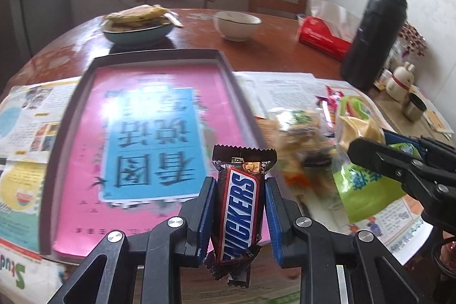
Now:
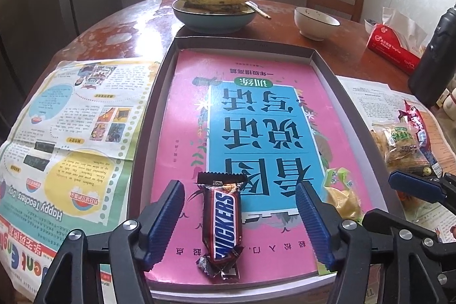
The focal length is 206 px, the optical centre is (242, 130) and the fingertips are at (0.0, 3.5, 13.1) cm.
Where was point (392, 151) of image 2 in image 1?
[283, 136]
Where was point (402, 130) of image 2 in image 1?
[298, 113]
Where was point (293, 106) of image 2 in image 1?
[187, 105]
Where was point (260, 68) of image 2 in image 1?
[165, 75]
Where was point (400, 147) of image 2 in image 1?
[291, 131]
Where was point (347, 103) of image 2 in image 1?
[240, 96]
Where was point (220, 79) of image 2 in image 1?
[127, 89]
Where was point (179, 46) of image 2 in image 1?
[97, 64]
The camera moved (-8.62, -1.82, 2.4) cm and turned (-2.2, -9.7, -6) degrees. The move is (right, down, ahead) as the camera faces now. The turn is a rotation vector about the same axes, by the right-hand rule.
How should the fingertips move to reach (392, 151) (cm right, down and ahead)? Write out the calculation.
Match in image 1: (283, 136)
Lens distortion: too large to triangulate
Estimated depth ≈ 17.9 cm
Right of the camera ≈ 16.3 cm
Down from the camera ≈ 2.4 cm
From the fingertips = (right, down, depth) - fingertips = (16.3, 2.4, 17.9) - (0.0, 3.5, 13.1) = (16.3, -1.1, 4.8) cm
Would closing now pinch that exact spot? no
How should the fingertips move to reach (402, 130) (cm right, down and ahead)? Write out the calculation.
Match in image 1: (298, 113)
Lens distortion: too large to triangulate
Estimated depth ≈ 18.6 cm
Right of the camera ≈ 18.8 cm
Down from the camera ≈ 0.0 cm
From the fingertips = (right, down, depth) - fingertips = (18.8, 0.0, 18.6) - (0.0, 3.5, 13.1) = (18.8, -3.5, 5.5) cm
Would closing now pinch that exact spot? no
